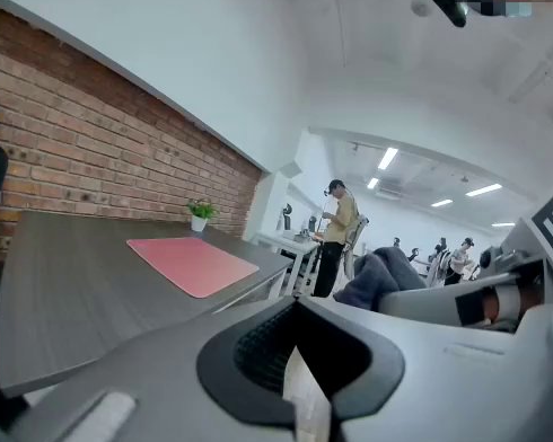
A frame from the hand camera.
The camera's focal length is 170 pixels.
Find out if the cloth at (377, 274) is farther than 0.05 metres from the camera
(yes/no) Answer: Yes.
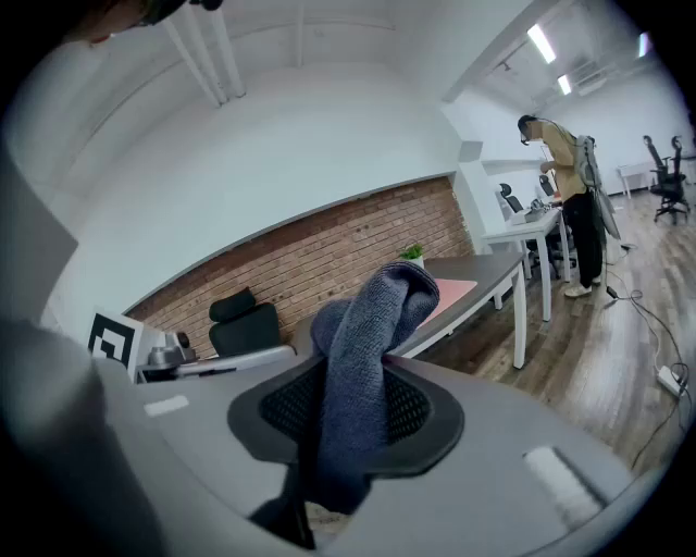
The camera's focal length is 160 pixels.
Find out if pixel (296, 247) is farther than 0.9 metres from the camera
(yes/no) Answer: Yes.
